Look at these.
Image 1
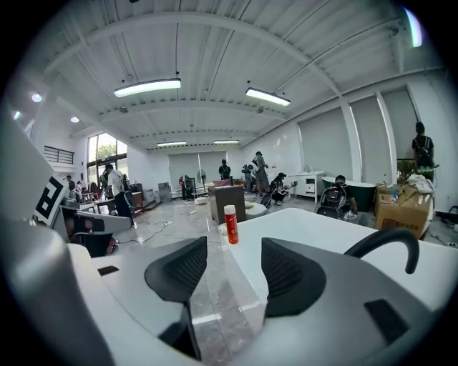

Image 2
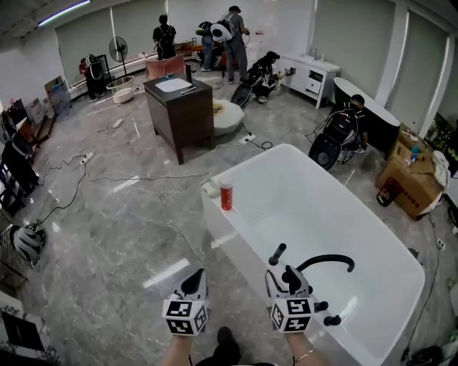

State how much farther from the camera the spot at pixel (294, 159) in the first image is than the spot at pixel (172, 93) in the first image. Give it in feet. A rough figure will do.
6 ft.
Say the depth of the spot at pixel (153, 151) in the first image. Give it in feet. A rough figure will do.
17 ft.
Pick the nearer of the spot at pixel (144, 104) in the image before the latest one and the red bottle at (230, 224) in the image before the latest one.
The red bottle at (230, 224) in the image before the latest one.
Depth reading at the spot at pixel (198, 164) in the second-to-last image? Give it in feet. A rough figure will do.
20 ft.
